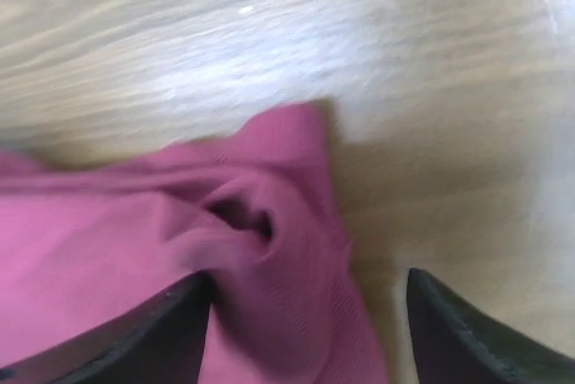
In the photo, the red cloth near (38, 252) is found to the left of the gripper.
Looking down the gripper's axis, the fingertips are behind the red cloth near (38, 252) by 2 centimetres.
